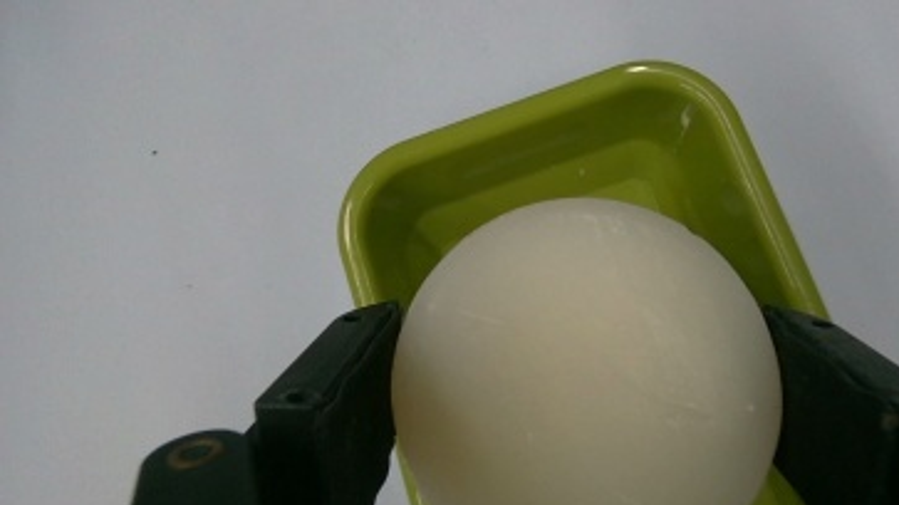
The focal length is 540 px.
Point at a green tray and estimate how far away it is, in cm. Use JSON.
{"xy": [632, 137], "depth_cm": 13.3}
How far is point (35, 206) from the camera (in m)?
0.172
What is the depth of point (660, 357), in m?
0.076
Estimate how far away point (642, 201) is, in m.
0.141
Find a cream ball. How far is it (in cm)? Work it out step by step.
Position in the image: (588, 375)
Edge pixels: (392, 394), (778, 394)
Apparent span = 778 - 392 = 386 px
Actual span ~ 5.9 cm
Distance = focal length * actual span / apparent span = 540 * 5.9 / 386 = 8.3 cm
